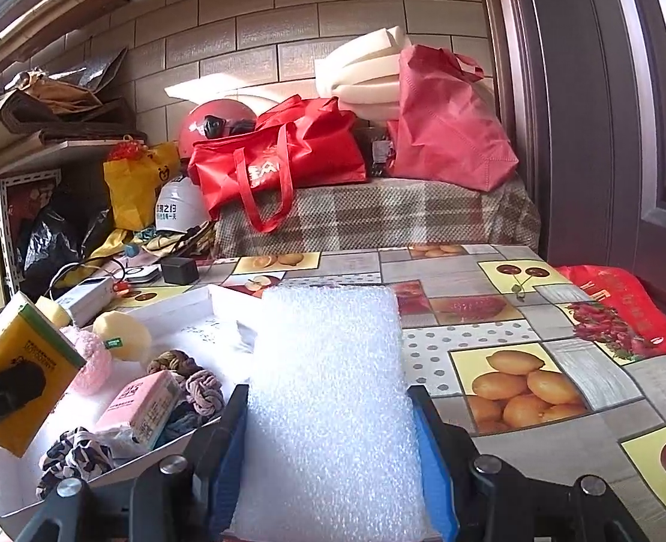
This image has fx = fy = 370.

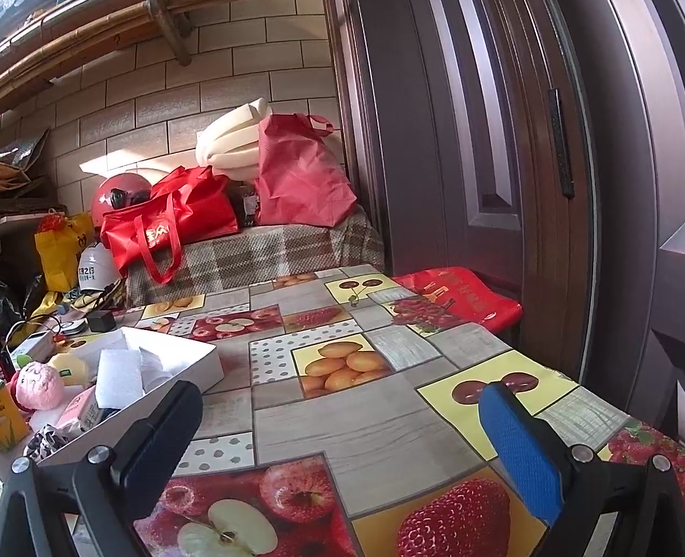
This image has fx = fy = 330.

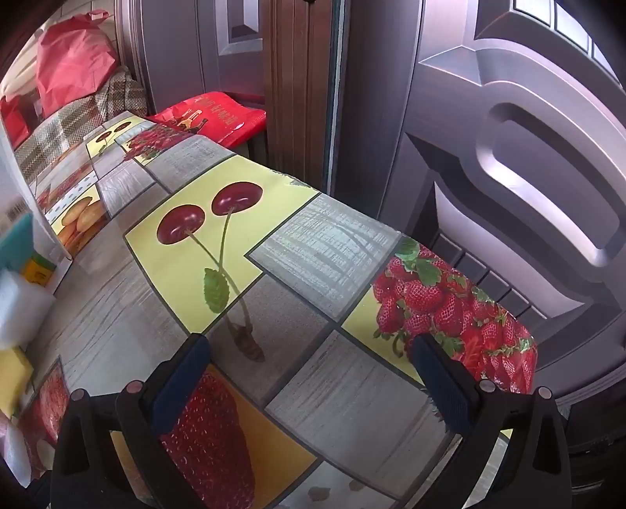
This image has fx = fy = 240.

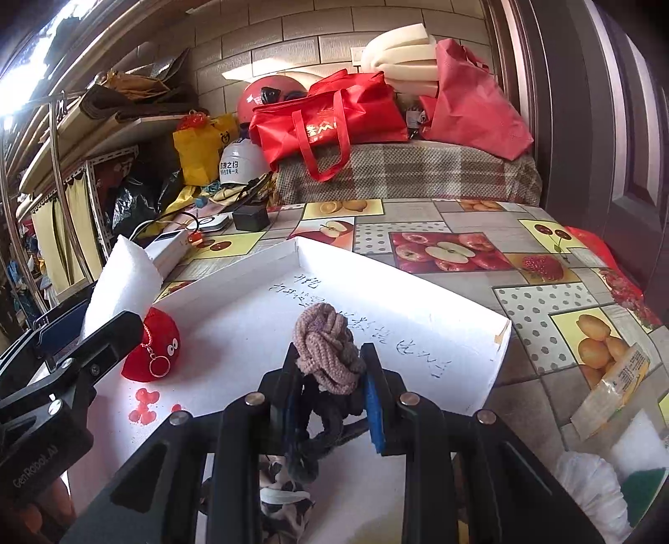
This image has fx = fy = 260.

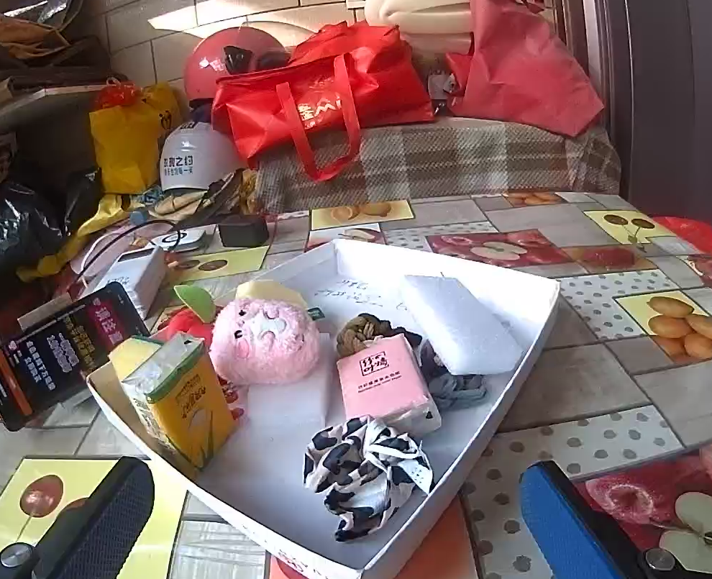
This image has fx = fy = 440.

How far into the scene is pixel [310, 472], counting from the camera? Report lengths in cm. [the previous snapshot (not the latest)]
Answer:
8.4 centimeters or so.
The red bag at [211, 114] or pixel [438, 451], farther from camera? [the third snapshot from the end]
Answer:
The red bag at [211, 114].
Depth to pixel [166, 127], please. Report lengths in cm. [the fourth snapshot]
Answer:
Its depth is about 69.0 centimeters.
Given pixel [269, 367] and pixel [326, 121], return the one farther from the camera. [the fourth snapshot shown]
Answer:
Looks like pixel [326, 121].
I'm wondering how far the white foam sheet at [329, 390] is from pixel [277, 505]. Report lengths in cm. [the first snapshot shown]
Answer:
approx 3.8 centimeters
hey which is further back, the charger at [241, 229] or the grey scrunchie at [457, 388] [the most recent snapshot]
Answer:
I'd go with the charger.
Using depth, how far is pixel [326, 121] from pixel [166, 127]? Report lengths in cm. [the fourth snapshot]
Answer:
Around 65.9 centimeters.
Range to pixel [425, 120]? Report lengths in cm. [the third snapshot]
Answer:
I'd estimate 27.4 centimeters.
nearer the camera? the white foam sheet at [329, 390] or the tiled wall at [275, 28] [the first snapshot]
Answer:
That would be the white foam sheet.
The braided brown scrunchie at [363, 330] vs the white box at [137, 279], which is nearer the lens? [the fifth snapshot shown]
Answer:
Closer: the braided brown scrunchie
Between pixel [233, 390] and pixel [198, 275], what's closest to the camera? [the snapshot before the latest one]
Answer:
Pixel [233, 390], it seems.
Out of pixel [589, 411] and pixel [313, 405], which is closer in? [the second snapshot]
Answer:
Pixel [589, 411] is in front.
